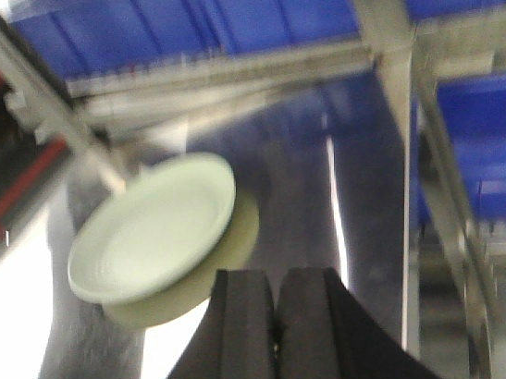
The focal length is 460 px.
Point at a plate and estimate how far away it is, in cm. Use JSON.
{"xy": [150, 233], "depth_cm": 58.0}
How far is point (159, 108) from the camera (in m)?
0.829
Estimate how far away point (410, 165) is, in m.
0.471
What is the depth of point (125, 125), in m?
0.885
